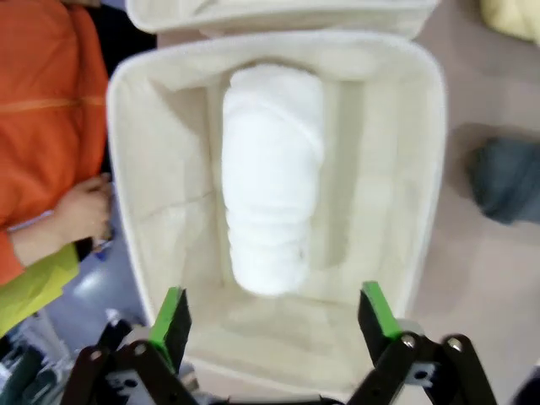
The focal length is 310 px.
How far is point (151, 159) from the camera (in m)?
0.244
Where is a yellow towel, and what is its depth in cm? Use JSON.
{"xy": [38, 287], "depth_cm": 106.3}
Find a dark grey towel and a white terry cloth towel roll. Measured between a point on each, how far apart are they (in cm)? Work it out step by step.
Dark grey towel: at (504, 169), depth ~ 19.2 cm
White terry cloth towel roll: at (272, 156), depth ~ 23.0 cm
Difference in the image plane ~ 18.6 cm
Depth difference = 23.0 - 19.2 = 3.8 cm
Straight-line distance = sqrt(difference in the image plane**2 + depth difference**2) = sqrt(18.6**2 + 3.8**2) = 19.0 cm
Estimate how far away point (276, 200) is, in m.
0.247
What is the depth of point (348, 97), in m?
0.266
